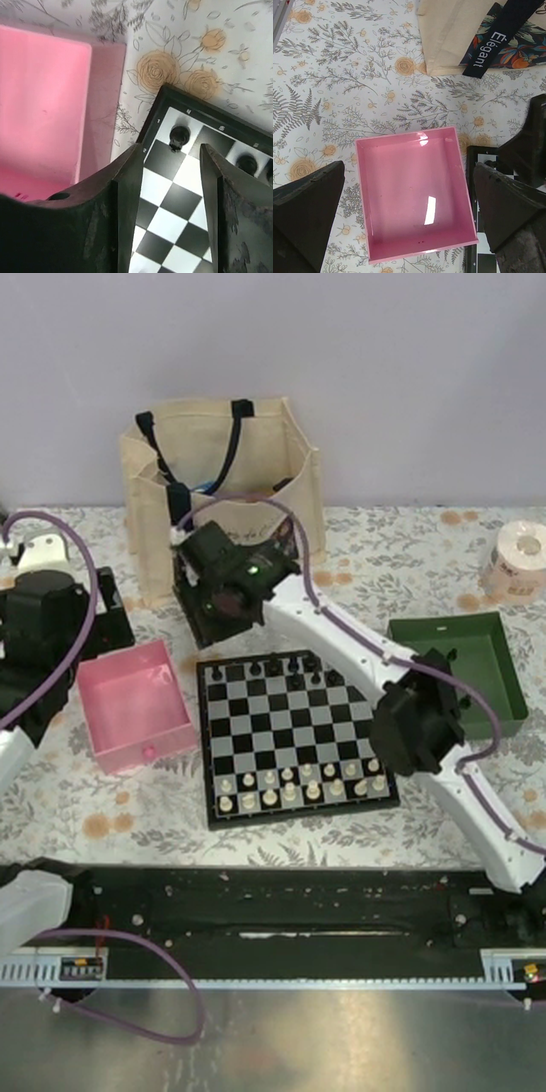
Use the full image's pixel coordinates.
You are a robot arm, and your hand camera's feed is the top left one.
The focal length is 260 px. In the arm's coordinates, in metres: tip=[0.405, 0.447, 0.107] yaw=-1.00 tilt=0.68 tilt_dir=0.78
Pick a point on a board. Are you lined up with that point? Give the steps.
Board: pixel (170, 194)
Where the gripper would land if lowered straight down: (185, 122)
Offset right in the picture ≈ -0.014 m
Offset up in the picture ≈ -0.072 m
Picture right, in the arm's axes = (cos(yaw), sin(yaw)) = (cos(-1.00), sin(-1.00)) = (0.540, -0.841)
Picture up, in the arm's axes = (-sin(yaw), cos(yaw)) = (0.841, 0.540)
Move = offset right · picture right + offset up · picture up = -0.014 · (0.540, -0.841) + (-0.072) · (0.841, 0.540) = (-0.068, -0.027) m
Goal = tip + move = (0.405, 0.447) + (-0.068, -0.027) = (0.337, 0.420) m
Distance to move = √((-0.068)² + (-0.027)²) = 0.073 m
Lined up (within 0.02 m)? 0.073 ≥ 0.02, so no
